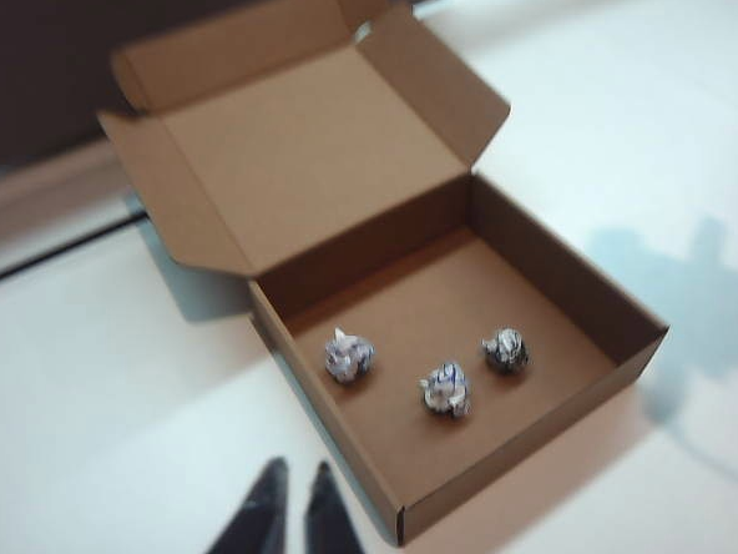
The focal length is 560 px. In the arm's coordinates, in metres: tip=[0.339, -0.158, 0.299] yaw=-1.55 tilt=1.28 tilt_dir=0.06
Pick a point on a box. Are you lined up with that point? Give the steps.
Box: at (297, 155)
Going straight down, the gripper lands: below the image
Error right in the image ~ -0.061 m
Error up in the image ~ 0.338 m
Image right, in the arm's axes = (cos(yaw), sin(yaw)) = (cos(-1.55), sin(-1.55)) = (0.021, -1.000)
Image up, in the arm's axes = (-sin(yaw), cos(yaw)) = (1.000, 0.021)
Move = error right * image right + error up * image up = -0.061 * (0.021, -1.000) + 0.338 * (1.000, 0.021) = (0.337, 0.068) m
Goal = tip + move = (0.339, -0.158) + (0.337, 0.068) = (0.676, -0.090) m
Distance to move = sqrt(0.337**2 + 0.068**2) = 0.344 m
Lined up (within 0.02 m)? 0.344 >= 0.02, so no
